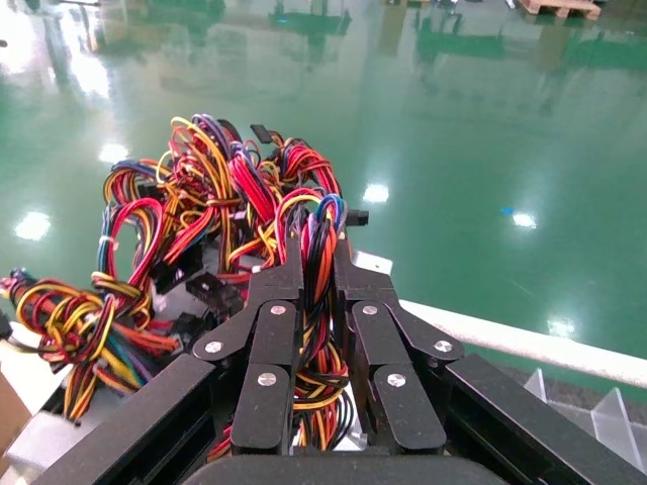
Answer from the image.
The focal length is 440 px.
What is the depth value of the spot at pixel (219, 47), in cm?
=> around 393.3 centimeters
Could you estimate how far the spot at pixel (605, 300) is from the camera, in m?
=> around 1.907 meters
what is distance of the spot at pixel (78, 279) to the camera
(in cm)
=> around 164.6 centimeters
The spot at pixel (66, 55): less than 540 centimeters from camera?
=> yes
